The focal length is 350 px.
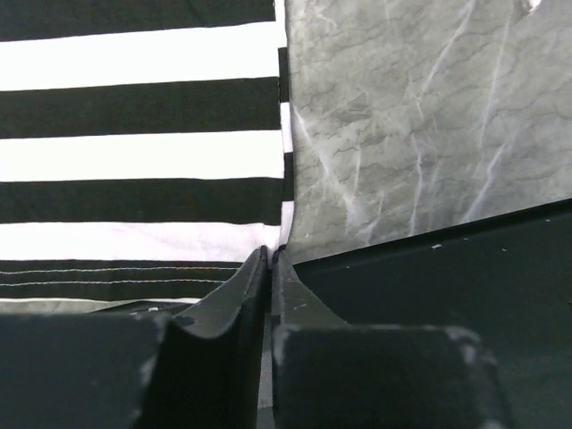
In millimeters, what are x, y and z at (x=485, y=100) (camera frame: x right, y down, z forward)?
(74, -43, 128)

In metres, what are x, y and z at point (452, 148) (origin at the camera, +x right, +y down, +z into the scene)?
(0.064, -0.026, 0.133)

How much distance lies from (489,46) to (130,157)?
143 millimetres

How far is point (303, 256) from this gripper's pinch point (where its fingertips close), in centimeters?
1.4

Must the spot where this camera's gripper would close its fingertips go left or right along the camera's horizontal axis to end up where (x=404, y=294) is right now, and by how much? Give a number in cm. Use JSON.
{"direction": "right", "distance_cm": 5.7}

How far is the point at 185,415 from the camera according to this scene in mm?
43

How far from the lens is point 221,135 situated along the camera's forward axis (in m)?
0.14

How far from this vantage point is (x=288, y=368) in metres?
0.03

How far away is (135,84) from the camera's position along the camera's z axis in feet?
0.45

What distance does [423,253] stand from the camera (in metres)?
0.14

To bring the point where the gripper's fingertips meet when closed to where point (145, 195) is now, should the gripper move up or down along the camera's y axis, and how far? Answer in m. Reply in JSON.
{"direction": "up", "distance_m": 0.027}

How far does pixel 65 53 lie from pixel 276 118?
87 millimetres

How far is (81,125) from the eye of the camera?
0.14m

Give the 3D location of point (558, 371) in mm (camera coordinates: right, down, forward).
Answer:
(119, 67, 151)

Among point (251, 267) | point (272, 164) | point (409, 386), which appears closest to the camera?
point (409, 386)

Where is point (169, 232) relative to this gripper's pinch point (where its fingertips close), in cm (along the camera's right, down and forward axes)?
(-4.5, -1.1, 0.4)

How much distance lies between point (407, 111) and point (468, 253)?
6.3 cm

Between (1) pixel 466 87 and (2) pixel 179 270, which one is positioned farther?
(2) pixel 179 270

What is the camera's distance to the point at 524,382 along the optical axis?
15.4 centimetres

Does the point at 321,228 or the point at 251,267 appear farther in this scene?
the point at 321,228

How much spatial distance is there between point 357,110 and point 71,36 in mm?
114

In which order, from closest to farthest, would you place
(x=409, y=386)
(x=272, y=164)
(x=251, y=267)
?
(x=409, y=386) → (x=251, y=267) → (x=272, y=164)

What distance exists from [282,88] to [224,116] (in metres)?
0.03

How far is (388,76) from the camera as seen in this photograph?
0.13m

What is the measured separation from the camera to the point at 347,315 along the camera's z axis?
0.15 meters

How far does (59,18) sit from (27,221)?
0.09 m

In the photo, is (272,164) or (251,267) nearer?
(251,267)
